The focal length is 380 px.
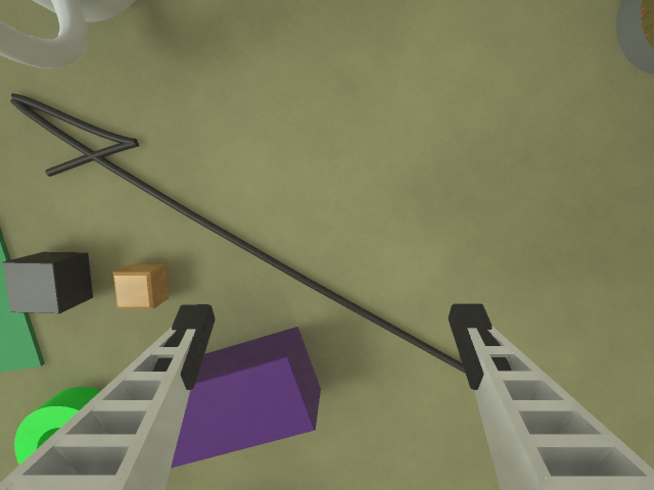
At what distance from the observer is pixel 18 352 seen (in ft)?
0.71

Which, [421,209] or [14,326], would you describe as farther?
[14,326]

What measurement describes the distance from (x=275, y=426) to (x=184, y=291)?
0.09 meters

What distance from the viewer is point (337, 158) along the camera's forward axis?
191 mm

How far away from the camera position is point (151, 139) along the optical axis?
19.5cm

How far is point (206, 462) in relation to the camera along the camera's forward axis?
227 millimetres

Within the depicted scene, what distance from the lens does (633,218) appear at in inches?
7.41

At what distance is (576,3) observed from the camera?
173 millimetres

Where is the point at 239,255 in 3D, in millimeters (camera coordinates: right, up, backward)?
(-46, -6, -203)

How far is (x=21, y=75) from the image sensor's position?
19.3cm

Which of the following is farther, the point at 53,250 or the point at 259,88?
the point at 53,250

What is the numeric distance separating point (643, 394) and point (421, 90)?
198mm

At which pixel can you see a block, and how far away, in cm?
[249,397], 17.8 cm

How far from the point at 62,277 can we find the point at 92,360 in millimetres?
59

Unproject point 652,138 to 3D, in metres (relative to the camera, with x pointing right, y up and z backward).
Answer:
(0.154, 0.050, -0.181)

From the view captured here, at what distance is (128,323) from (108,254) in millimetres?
40

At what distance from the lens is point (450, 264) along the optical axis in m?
0.20
